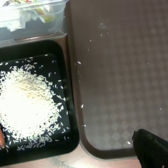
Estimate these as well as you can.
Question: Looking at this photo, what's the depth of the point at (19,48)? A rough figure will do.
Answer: 25 centimetres

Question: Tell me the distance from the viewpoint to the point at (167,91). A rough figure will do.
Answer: 31 centimetres

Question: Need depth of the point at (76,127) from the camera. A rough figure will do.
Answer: 26 centimetres

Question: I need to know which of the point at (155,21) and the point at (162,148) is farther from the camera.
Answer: the point at (155,21)

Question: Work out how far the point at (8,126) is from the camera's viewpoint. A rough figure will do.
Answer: 25 centimetres

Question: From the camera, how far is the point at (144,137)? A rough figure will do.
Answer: 9 centimetres

